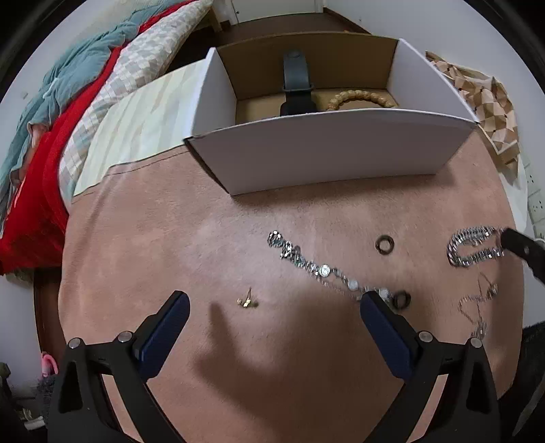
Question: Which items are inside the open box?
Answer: A black watch-like band and a beaded bracelet

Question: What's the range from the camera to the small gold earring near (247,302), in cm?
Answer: 12.9cm from the camera.

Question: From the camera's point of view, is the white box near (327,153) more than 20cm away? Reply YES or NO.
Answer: NO.

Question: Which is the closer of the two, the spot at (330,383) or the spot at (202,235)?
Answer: Should be the spot at (330,383).

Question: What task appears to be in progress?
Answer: Sorting jewellery, possibly into a box

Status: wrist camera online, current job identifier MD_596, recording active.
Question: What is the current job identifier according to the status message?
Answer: MD_596

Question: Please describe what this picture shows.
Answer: Black gripper fingers are positioned over a brownish-pink surface on which several small pieces of jewellery lie in front of an open white box, with folded fabrics visible in the background.

